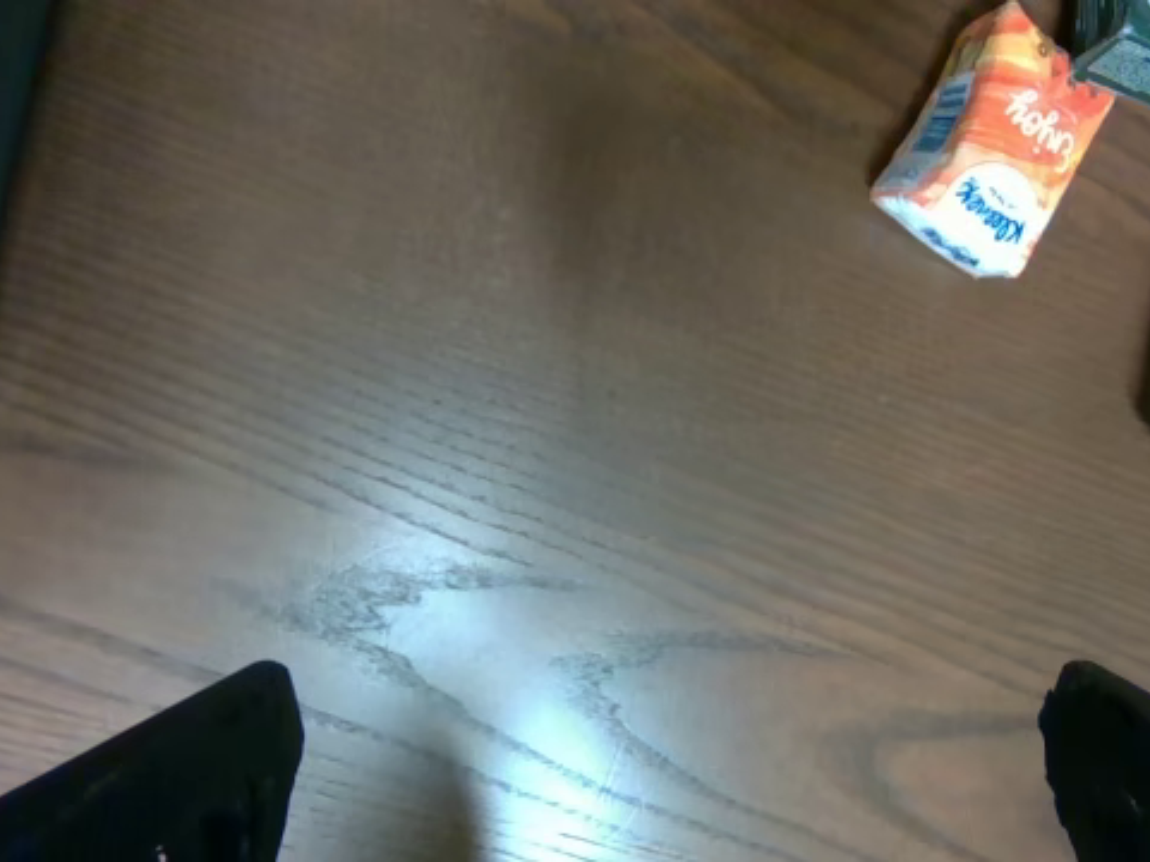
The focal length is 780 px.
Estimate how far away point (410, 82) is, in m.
0.254
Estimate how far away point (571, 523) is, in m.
0.283
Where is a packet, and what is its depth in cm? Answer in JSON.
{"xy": [976, 178], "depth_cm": 24.4}
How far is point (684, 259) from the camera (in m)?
0.273
